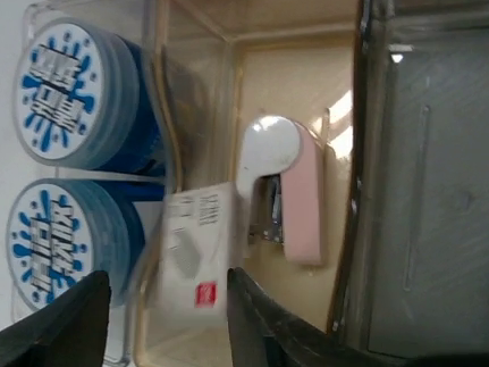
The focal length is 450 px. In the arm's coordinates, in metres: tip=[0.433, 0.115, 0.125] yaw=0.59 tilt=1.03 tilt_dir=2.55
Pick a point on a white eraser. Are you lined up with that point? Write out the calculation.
White eraser: at (200, 248)
Where the gripper would land if it went straight down: (213, 271)
Gap right in the image ≈ -0.006 m
Gap up in the image ≈ 0.009 m
Image right, in the arm's axes = (cos(yaw), sin(yaw)) = (cos(0.59), sin(0.59)) = (0.831, 0.556)
Image up, in the arm's axes = (-sin(yaw), cos(yaw)) = (-0.556, 0.831)
Move = gap right × image right + gap up × image up = -0.006 × (0.831, 0.556) + 0.009 × (-0.556, 0.831) = (-0.010, 0.004) m
Goal = tip + move = (0.433, 0.115) + (-0.010, 0.004) = (0.423, 0.119) m
Length of the move = √((-0.010)² + 0.004²) = 0.011 m
Lined up (within 0.02 m)? 0.011 < 0.02, so yes
